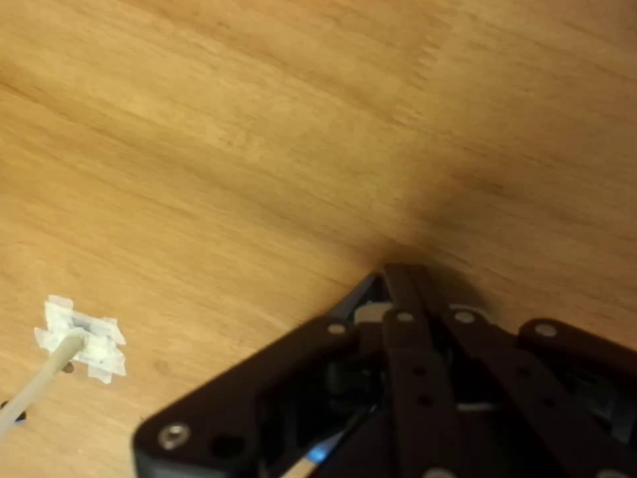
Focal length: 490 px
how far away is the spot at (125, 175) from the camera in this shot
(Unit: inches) About 7.6 inches from the camera.
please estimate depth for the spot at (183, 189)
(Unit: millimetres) Somewhere near 190 millimetres.
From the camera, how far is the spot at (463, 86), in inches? 6.1 inches, roughly.
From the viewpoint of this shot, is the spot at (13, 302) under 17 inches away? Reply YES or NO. YES.
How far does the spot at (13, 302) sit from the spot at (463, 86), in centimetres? Close to 22.4 centimetres.
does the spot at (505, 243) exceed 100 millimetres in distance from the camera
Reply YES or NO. YES.
